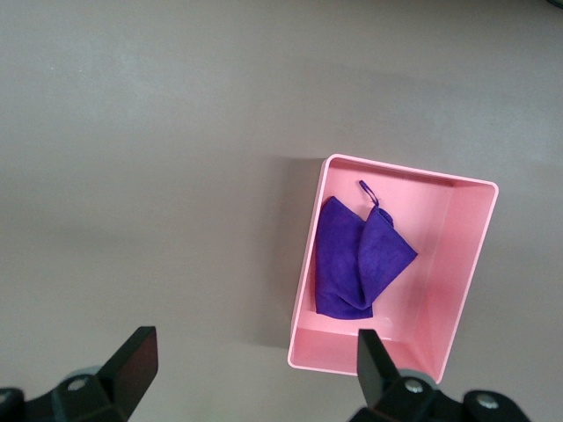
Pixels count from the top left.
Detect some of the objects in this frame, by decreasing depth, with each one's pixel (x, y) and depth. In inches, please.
1. pink plastic bin: [446, 218]; 22.5 in
2. purple cloth: [356, 259]; 22.3 in

